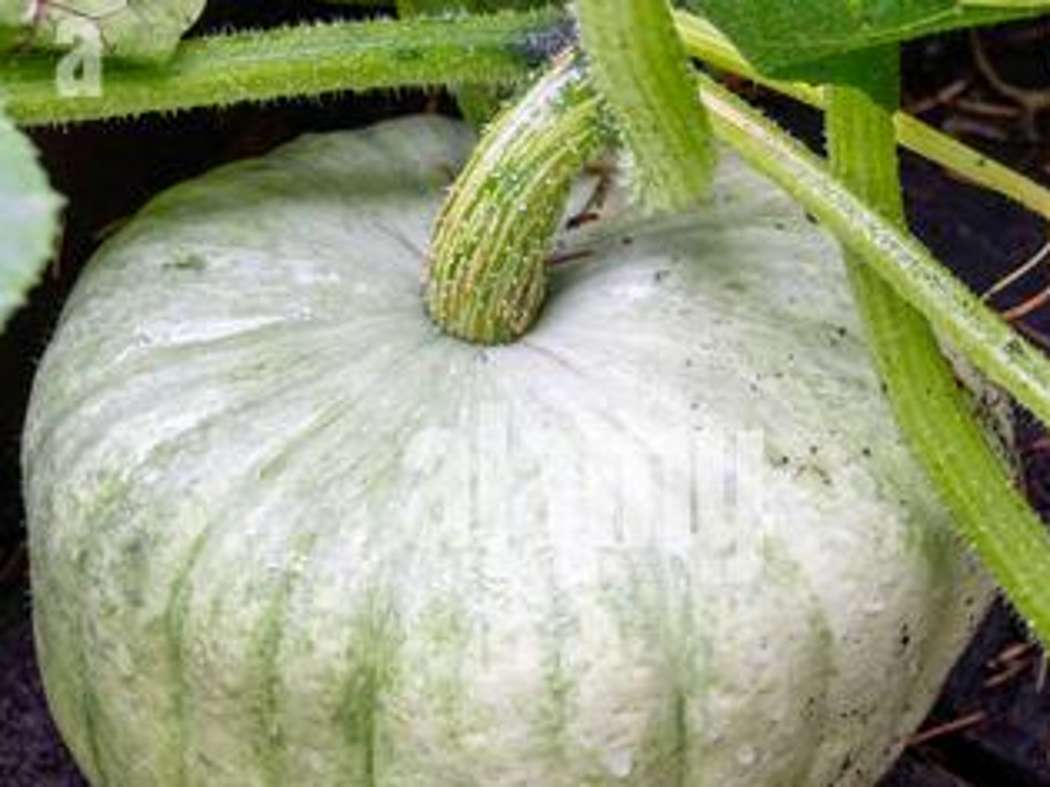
> What depth would a depth sensor at the camera report for the ribbed stem seen at (x=288, y=65)?
around 946mm
> What's the z-distance of the spot at pixel (x=185, y=81) from the camera?
around 945mm
> Camera distance of the pumpkin stem seen at (x=511, y=208)?
around 936mm
> Estimate the real-world distance between the pumpkin stem seen at (x=511, y=208) and the pale green pumpkin seen at (x=481, y=561).
around 97mm
> Compute the depth of the hairy vine stem seen at (x=1011, y=518) in camera coordinates.
around 925mm
> Depth reading at the spot at pixel (x=521, y=218)?
around 938mm
